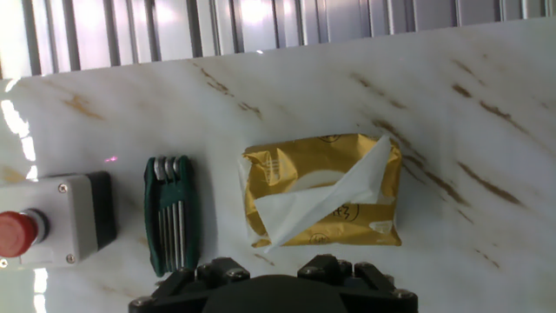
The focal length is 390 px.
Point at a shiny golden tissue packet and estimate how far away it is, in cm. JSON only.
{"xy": [291, 161], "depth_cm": 32.3}
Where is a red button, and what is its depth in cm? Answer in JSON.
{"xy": [16, 235], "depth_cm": 28.7}
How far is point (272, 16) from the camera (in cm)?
36.5
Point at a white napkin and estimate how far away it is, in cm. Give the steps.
Location: (321, 196)
Edges: (265, 226), (385, 166)
Apparent size = sqrt((385 - 265)^2 + (226 - 166)^2) = 134 px
Physical size: about 10.1 cm
Depth = focal length * physical size / apparent size = 390 * 10.1 / 134 = 29.4 cm
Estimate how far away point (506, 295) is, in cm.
36.8
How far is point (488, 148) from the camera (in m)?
0.361
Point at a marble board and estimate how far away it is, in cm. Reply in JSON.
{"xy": [486, 104], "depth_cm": 35.9}
